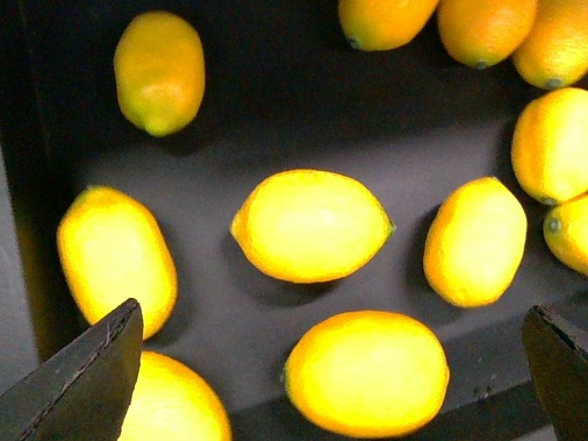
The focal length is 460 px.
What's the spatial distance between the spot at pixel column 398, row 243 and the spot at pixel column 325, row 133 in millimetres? 89 millimetres
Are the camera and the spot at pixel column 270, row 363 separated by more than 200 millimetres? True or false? true
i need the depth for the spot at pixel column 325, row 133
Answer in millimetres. 316 millimetres
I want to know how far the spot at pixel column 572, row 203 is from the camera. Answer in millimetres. 295 millimetres
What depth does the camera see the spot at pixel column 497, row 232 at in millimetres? 257 millimetres
